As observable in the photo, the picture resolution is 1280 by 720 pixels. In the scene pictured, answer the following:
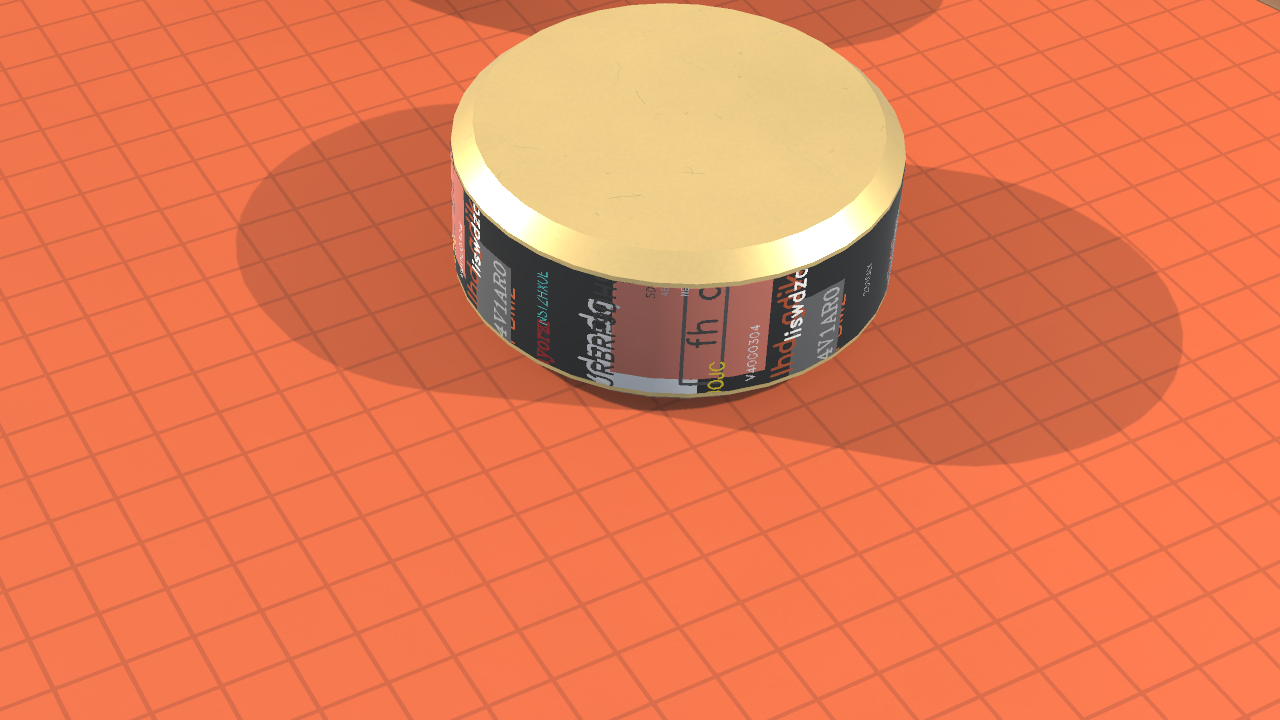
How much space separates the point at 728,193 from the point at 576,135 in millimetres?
32

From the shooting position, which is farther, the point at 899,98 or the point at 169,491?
the point at 899,98

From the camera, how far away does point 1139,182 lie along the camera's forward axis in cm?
48.9

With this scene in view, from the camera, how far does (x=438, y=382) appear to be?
1.434 ft

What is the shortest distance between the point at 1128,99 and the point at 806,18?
0.073 meters

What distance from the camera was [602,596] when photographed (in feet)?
1.310

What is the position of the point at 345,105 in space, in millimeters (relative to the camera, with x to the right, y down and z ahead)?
(-62, -54, 499)

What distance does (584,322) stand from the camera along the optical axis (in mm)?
423

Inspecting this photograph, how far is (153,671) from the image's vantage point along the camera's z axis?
384 millimetres

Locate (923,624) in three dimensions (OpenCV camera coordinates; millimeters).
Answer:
(47, 44, 397)

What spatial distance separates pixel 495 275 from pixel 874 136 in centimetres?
7.5

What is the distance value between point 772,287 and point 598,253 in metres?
0.031

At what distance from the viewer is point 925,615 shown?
1.308 ft

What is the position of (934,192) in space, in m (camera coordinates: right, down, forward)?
(0.060, -0.034, 0.484)

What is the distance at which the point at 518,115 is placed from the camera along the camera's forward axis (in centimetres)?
44.0

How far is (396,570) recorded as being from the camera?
402 mm

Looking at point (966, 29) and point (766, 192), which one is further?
point (966, 29)

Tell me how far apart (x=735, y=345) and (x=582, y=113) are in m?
0.054

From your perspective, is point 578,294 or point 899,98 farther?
point 899,98

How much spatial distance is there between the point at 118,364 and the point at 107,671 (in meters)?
0.074

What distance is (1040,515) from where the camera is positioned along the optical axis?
0.417 m
